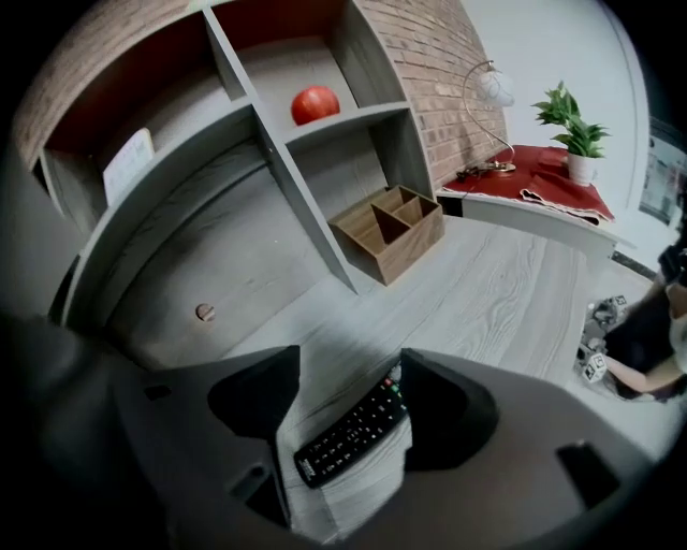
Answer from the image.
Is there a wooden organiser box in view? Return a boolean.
true
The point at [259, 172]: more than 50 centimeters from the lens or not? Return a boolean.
false
